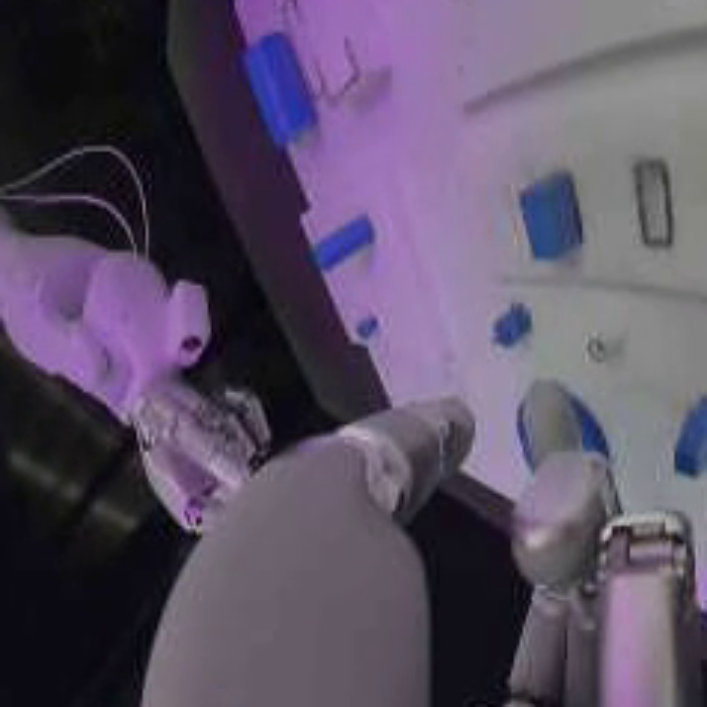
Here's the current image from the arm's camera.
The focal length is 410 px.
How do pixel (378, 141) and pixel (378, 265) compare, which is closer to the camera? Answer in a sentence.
Looking at pixel (378, 141) and pixel (378, 265), the camera sits closer to pixel (378, 141).
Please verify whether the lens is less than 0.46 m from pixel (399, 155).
yes
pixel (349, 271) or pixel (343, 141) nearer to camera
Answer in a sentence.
Comparing pixel (349, 271) with pixel (343, 141), the nearer to the camera is pixel (343, 141).
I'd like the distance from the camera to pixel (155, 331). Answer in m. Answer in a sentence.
The z-distance from the camera to pixel (155, 331) is 0.354 m.
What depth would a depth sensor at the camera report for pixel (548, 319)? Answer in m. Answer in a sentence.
Pixel (548, 319) has a depth from the camera of 0.181 m.
